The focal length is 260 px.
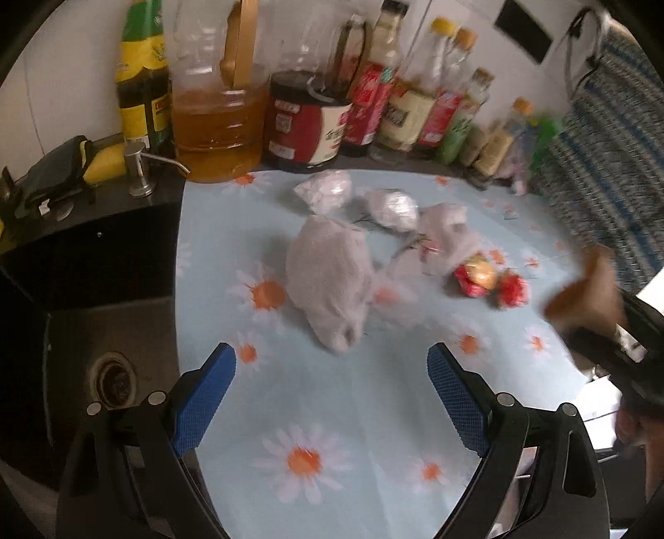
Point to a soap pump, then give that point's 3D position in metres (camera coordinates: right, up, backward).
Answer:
(139,170), at (-0.214, 0.118, -0.205)

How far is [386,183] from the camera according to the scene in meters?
0.33

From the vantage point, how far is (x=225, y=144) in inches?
9.17

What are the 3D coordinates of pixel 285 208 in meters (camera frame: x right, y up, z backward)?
(-0.050, 0.072, -0.261)

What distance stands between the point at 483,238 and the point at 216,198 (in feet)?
1.15

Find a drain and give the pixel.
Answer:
(113, 382)

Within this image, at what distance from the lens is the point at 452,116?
33.4 cm

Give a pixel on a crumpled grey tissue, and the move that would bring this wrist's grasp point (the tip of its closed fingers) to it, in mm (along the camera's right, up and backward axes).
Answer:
[328, 281], offset (-3, 32, -33)

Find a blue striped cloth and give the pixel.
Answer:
(601, 165)

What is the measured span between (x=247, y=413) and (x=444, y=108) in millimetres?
447

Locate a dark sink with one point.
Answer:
[103, 331]

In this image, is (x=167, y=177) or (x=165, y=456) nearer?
(x=165, y=456)

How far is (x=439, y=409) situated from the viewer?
18.3cm

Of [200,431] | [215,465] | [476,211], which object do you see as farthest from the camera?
[476,211]

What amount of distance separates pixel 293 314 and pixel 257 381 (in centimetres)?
6.1

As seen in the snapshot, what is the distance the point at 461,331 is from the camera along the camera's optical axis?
0.755 feet

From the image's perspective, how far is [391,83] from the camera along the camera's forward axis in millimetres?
251

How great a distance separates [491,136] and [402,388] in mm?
420

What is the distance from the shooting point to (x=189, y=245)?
0.21 metres

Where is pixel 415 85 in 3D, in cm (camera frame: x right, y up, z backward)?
(10.4, 24.4, -24.6)

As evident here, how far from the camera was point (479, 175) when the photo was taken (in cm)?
37.7

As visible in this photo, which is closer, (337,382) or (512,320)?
(337,382)
